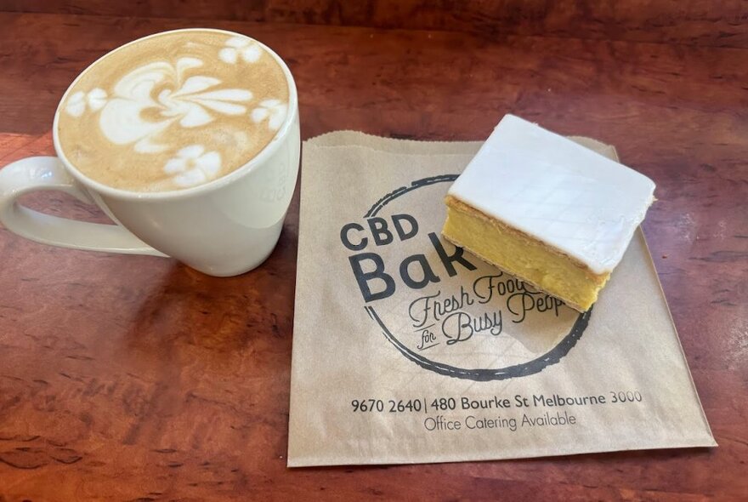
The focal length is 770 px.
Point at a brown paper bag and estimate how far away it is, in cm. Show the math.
Pixel: (461, 329)
Opposite edges: (298, 258), (713, 445)
Apparent span = sqrt((713 - 298)**2 + (445 - 258)**2) = 455 px
Real span ~ 19.0 cm
Depth = focal length * real span / apparent span = 770 * 19.0 / 455 = 32.2 cm
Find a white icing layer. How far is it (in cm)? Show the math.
Pixel: (556, 191)
Opposite edges: (474, 157), (637, 225)
Apparent span = sqrt((637 - 474)**2 + (225 - 157)**2) = 177 px
Real span ~ 7.6 cm
Depth = focal length * real span / apparent span = 770 * 7.6 / 177 = 33.1 cm
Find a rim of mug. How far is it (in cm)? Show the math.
Pixel: (203, 186)
Opposite edges: (64, 162), (297, 105)
Apparent span = sqrt((297 - 64)**2 + (162 - 105)**2) = 240 px
Real span ~ 8.7 cm
Depth = focal length * real span / apparent span = 770 * 8.7 / 240 = 27.9 cm
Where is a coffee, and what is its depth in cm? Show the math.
Pixel: (172, 110)
Opposite edges: (59, 140), (286, 81)
Apparent span = sqrt((286 - 59)**2 + (140 - 81)**2) = 235 px
Real span ~ 9.2 cm
Depth = focal length * real span / apparent span = 770 * 9.2 / 235 = 30.1 cm
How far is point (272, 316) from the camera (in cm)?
33.9
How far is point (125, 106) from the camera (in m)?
0.30
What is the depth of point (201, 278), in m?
0.35
